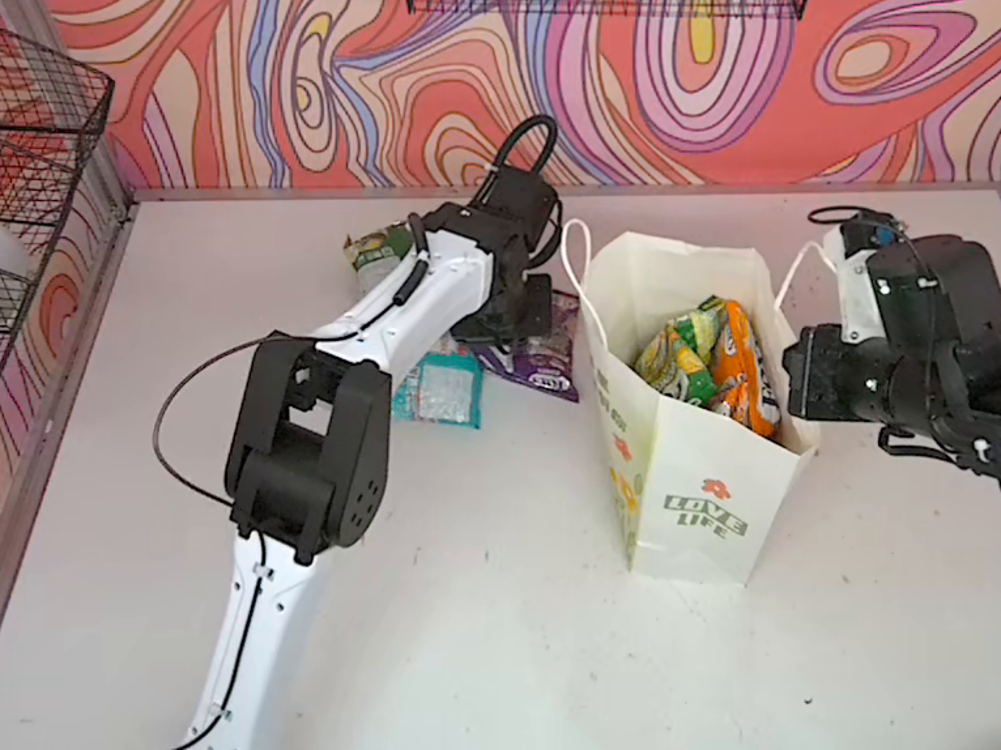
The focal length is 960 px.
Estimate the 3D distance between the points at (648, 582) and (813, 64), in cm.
63.9
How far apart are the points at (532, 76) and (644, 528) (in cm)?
57.1
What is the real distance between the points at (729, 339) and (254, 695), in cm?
49.0
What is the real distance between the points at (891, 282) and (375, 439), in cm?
33.7
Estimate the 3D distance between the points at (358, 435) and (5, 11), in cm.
73.2
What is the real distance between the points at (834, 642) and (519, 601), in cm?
29.7
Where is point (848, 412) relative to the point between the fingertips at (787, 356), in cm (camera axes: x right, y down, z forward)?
1.7, 3.2, -9.8
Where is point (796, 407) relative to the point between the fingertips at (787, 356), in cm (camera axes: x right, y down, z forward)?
-2.0, 2.8, -10.2
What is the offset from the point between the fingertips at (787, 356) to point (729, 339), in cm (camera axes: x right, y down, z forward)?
-2.4, -0.8, 10.7
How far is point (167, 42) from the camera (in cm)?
110.2
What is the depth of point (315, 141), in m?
1.218
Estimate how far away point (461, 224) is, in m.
0.786
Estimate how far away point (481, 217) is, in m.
0.797
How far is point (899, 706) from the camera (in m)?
0.835
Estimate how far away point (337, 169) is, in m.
1.245
